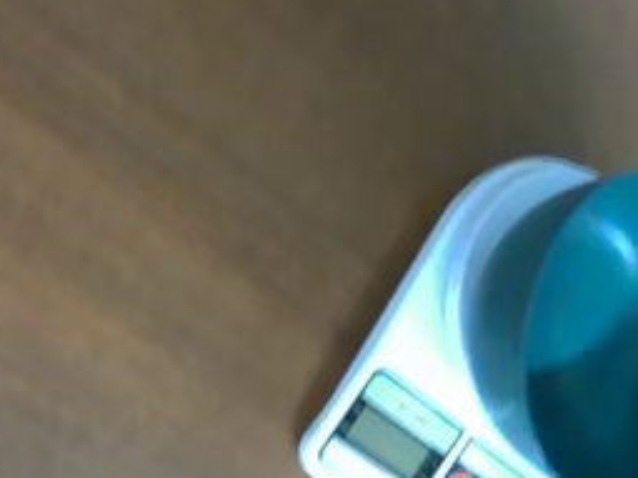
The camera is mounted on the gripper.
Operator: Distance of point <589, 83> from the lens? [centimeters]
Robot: Looks like 49.2 centimeters.
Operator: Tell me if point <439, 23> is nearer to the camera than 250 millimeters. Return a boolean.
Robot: false
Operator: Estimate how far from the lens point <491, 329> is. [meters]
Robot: 0.366 meters, roughly.
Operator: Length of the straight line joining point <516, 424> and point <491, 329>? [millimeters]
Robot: I get 45 millimeters.
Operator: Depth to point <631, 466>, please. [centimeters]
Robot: Its depth is about 41.2 centimeters.
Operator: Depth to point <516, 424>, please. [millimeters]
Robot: It's about 348 millimeters away.
